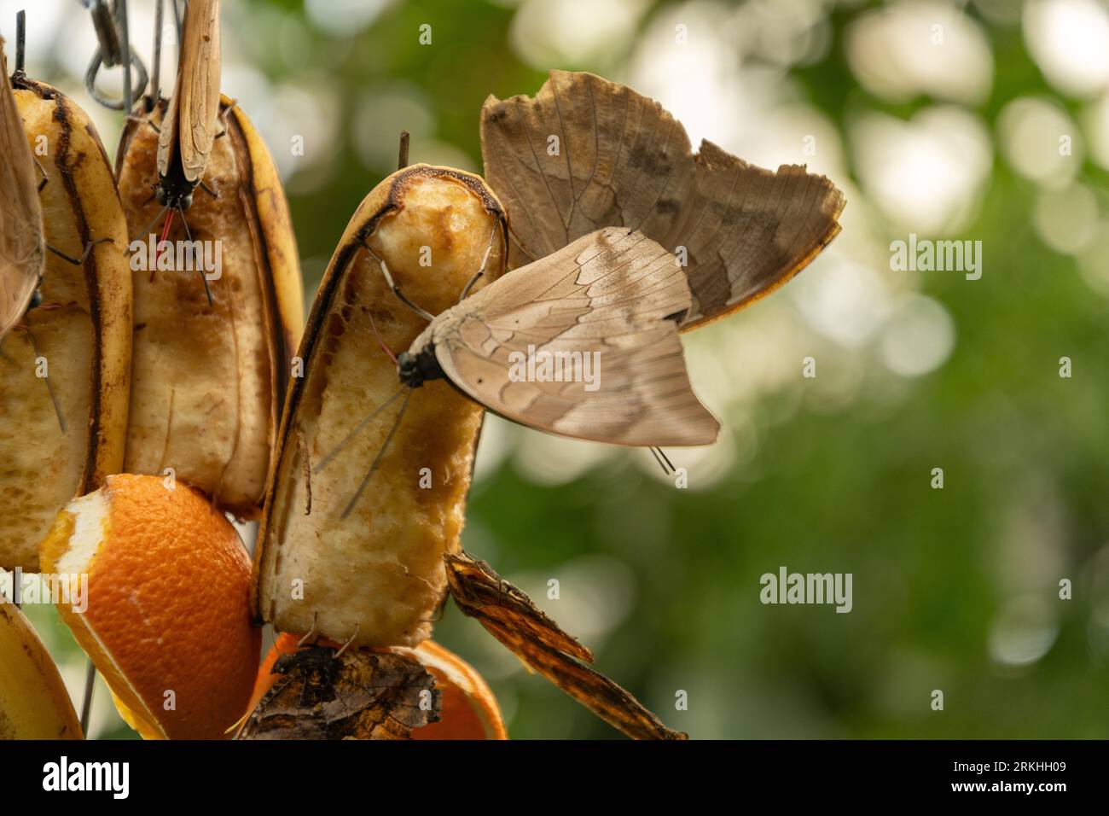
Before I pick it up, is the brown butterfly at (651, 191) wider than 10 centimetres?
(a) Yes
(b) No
b
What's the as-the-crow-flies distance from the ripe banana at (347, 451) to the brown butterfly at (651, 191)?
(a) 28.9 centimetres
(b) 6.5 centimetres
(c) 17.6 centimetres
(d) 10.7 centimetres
d
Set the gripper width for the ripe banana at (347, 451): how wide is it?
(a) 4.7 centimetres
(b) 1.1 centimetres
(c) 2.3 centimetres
a
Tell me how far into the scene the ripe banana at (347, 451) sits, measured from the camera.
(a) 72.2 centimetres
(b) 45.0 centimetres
b
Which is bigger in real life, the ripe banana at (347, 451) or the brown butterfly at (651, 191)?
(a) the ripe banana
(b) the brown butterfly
a
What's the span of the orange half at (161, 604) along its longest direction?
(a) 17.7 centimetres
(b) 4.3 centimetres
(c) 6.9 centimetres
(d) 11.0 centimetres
c
